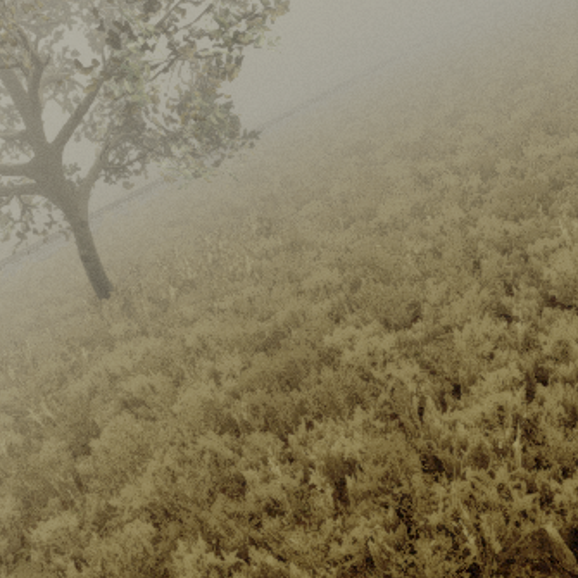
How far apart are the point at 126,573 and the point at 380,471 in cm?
228

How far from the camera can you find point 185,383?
23.1 feet

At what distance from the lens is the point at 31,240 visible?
3317 cm

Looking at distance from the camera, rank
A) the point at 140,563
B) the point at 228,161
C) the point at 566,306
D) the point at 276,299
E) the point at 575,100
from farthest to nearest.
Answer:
the point at 228,161, the point at 575,100, the point at 276,299, the point at 566,306, the point at 140,563

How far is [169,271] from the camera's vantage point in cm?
1246

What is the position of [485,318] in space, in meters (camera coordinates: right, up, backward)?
(1.94, -0.34, -6.02)

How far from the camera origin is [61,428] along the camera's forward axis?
6915 mm

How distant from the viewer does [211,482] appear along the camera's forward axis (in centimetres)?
512

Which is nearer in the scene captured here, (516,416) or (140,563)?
(140,563)

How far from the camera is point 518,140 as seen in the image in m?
12.4

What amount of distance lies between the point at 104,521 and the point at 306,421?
2.46m

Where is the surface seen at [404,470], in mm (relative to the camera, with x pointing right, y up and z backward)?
(876, -1428, -4349)

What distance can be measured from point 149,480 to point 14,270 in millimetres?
22247

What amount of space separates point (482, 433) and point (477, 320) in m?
1.76

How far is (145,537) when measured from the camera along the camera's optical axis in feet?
15.1

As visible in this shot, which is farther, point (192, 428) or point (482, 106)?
point (482, 106)

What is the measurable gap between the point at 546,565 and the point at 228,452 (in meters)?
2.75

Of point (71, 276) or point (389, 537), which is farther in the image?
point (71, 276)

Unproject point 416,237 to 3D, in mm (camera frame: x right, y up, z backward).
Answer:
(1923, 749, -9322)

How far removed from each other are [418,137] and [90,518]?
14.3 meters

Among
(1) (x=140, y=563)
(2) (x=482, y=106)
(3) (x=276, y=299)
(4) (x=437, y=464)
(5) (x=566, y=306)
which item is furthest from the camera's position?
(2) (x=482, y=106)

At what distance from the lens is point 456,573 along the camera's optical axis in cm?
348

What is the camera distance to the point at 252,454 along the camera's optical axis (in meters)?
5.43
